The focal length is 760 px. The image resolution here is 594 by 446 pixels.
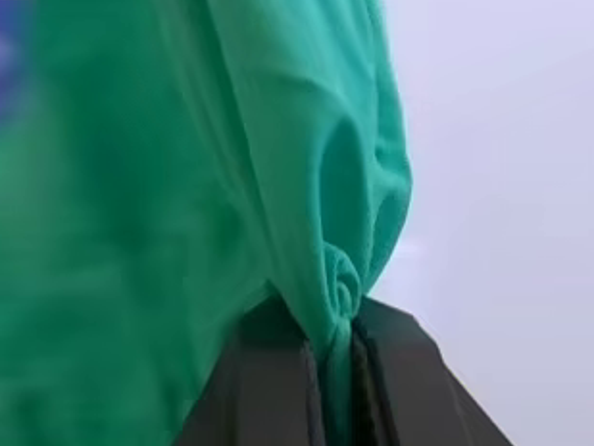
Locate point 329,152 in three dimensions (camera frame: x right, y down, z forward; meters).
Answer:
(0.004, -0.008, 0.088)

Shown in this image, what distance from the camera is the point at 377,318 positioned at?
0.270ft

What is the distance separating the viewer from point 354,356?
8.0 centimetres

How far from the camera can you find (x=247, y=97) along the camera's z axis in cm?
9.0

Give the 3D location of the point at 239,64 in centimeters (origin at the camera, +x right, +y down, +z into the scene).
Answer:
(-0.7, -1.9, 9.1)

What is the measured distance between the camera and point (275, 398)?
0.235ft

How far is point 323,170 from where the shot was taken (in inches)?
3.47

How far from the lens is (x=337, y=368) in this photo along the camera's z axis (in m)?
0.08

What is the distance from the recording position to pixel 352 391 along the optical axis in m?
0.08

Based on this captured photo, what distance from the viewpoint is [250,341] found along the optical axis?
0.08 meters

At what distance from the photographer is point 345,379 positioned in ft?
0.27
